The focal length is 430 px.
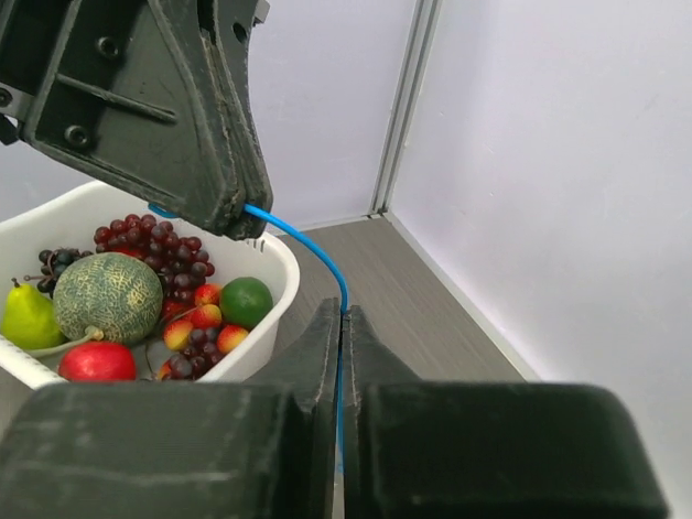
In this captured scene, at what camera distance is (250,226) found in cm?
11.4

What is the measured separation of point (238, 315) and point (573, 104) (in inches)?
19.15

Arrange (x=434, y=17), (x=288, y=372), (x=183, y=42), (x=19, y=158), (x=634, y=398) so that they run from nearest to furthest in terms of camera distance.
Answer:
1. (x=288, y=372)
2. (x=183, y=42)
3. (x=634, y=398)
4. (x=19, y=158)
5. (x=434, y=17)

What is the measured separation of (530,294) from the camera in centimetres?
64.1

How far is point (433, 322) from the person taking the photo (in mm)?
684

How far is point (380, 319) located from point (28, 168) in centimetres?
54.9

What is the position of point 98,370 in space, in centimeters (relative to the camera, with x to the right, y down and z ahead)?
(-26.4, 11.9, 45.7)

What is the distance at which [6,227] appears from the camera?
1.659ft

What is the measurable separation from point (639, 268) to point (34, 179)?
0.801 meters

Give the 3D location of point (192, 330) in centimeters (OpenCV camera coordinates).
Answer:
(-18.5, 8.5, 51.9)

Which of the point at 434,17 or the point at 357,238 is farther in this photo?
the point at 357,238

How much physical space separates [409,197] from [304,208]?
21.1 cm

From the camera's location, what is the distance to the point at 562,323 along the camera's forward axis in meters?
0.599

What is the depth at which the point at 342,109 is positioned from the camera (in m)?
0.758

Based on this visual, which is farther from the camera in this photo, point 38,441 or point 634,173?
point 634,173

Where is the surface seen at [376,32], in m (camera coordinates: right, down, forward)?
(0.049, -0.366, 0.692)

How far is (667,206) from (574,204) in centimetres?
10.7

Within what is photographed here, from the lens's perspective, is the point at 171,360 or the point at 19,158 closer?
the point at 171,360

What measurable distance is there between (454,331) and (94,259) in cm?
51.0

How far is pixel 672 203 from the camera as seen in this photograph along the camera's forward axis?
0.449m

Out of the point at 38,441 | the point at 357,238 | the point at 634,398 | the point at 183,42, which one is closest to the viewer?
the point at 38,441

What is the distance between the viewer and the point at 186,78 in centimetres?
11.8

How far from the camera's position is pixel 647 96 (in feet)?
1.479
